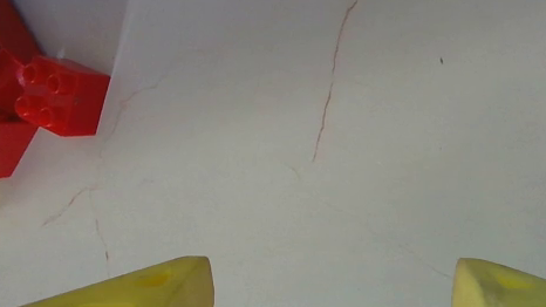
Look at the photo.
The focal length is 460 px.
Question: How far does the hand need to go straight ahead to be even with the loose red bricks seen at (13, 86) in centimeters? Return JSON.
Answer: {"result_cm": 13.9}

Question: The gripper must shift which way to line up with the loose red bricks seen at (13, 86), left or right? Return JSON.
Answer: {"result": "left"}

